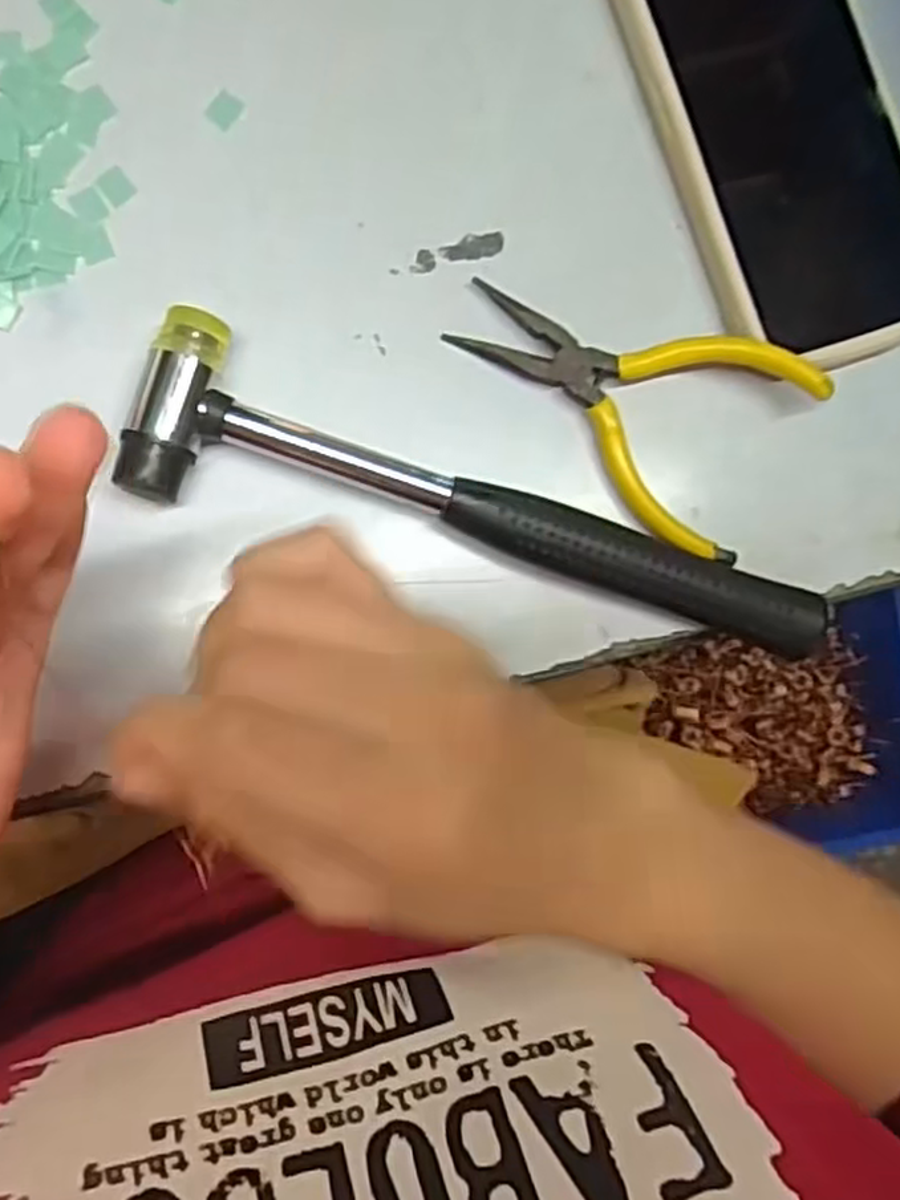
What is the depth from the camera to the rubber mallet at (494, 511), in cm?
29.3
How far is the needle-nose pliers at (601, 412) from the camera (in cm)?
30.0
